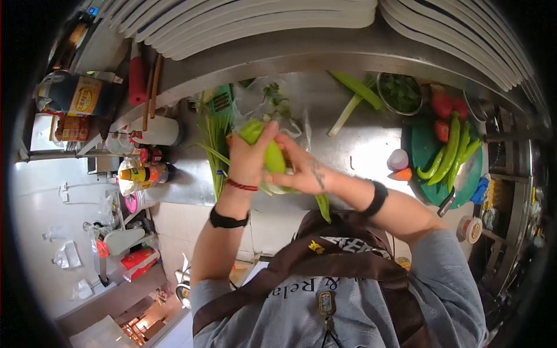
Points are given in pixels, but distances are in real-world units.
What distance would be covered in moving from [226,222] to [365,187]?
243mm

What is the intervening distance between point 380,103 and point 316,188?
16.55 inches

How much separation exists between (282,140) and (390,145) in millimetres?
414

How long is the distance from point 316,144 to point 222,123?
345 mm

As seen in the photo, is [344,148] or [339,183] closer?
[339,183]

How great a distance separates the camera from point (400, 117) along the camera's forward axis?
1.650ft

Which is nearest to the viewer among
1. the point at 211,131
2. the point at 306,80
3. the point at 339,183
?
the point at 339,183

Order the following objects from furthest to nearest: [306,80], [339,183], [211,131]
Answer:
[211,131] > [306,80] > [339,183]

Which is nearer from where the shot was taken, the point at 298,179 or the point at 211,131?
the point at 298,179

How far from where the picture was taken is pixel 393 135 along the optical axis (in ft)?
1.697

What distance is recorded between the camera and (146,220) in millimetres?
1760

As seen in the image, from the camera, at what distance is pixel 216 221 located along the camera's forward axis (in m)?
0.286

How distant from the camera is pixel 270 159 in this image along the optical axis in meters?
0.318

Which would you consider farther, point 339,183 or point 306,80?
point 306,80

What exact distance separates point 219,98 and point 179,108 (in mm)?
213

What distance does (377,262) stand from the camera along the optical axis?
0.772 ft

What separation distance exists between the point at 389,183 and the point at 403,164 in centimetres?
8.7

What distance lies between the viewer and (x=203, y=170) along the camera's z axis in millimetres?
665

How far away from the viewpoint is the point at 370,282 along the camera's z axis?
0.198 meters

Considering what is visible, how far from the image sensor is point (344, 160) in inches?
21.90

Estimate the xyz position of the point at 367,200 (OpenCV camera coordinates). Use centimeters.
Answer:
(13.9, 3.2, 27.7)

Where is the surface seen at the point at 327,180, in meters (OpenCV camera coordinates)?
(0.071, -0.002, 0.292)

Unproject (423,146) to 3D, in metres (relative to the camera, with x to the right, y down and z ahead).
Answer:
(0.453, -0.115, 0.448)
